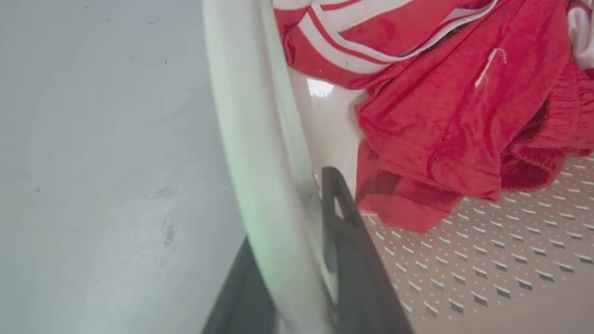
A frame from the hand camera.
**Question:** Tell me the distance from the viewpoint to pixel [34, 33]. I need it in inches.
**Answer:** About 11 inches

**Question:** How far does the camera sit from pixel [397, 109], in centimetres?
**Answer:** About 23 centimetres

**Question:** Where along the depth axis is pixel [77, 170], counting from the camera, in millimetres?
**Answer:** About 308 millimetres

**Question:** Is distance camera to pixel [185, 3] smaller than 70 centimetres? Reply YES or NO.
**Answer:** YES

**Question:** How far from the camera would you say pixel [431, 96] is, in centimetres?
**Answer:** About 23 centimetres

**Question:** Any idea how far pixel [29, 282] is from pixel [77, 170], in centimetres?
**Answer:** About 13 centimetres

